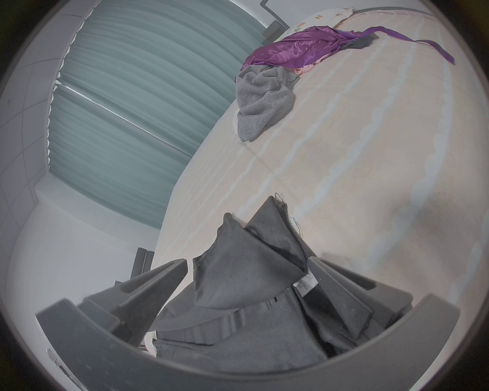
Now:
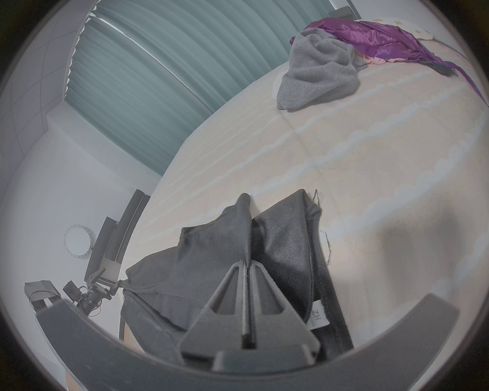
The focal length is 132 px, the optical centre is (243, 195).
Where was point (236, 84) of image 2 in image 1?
[204, 126]
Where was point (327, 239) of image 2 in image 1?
[295, 220]
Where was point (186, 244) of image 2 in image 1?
[200, 270]
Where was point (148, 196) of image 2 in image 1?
[151, 252]
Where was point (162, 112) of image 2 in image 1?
[145, 168]
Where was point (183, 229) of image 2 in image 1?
[194, 259]
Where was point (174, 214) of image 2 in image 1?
[183, 254]
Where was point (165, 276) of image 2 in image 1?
[190, 306]
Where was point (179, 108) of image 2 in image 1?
[160, 161]
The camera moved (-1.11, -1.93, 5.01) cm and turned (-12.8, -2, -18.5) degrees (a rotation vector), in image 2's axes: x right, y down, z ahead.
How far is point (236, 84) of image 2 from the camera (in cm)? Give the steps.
Match in image 1: (204, 126)
Lens distortion: too large to triangulate
Depth by eye ~ 110.2 cm
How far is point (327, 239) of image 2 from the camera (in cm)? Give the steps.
Match in image 1: (295, 220)
Lens distortion: too large to triangulate
Depth by eye ~ 9.0 cm
